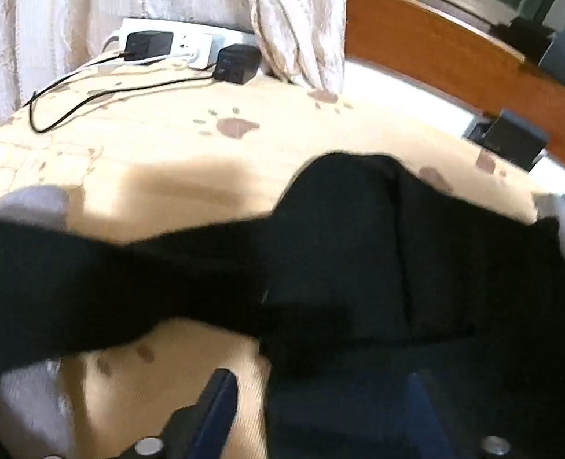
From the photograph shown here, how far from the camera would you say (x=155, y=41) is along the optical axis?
397mm

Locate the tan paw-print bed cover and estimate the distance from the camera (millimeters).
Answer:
(190, 144), 305 millimeters

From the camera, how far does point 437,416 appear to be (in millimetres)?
79

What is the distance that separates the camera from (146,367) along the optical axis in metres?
0.165

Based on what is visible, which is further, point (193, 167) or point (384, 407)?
point (193, 167)

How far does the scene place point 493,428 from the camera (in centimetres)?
16.5

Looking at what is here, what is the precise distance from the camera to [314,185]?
0.892 feet

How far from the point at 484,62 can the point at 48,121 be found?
513 mm

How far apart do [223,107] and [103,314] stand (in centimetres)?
27.1

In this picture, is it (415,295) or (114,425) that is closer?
(114,425)

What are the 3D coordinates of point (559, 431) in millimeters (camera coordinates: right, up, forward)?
(190, -133, 159)

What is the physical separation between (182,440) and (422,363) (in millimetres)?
159

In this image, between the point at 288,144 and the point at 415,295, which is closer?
the point at 415,295

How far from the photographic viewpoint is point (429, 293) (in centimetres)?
22.1

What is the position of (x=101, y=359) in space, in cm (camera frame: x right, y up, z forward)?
(-9.8, -6.4, 16.2)

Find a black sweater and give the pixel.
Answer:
(386, 260)

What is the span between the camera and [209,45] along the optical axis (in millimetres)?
391

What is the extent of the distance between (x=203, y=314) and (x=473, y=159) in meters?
0.407

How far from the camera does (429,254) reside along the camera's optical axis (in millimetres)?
243
